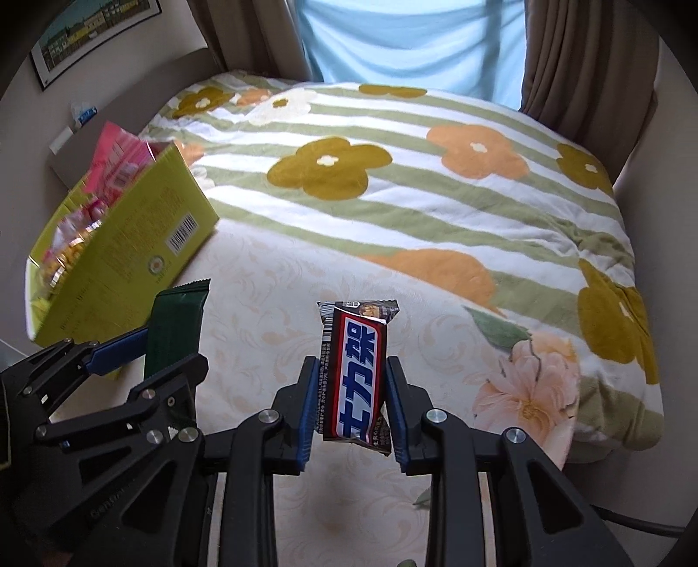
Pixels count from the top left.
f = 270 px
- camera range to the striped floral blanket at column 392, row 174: 54 cm
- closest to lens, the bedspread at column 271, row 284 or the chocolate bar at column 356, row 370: The chocolate bar
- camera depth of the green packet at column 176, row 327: 14 cm
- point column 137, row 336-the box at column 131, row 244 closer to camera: Point column 137, row 336
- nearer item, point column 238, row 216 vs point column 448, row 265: Point column 448, row 265
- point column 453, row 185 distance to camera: 51 cm
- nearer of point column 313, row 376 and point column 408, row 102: Point column 313, row 376
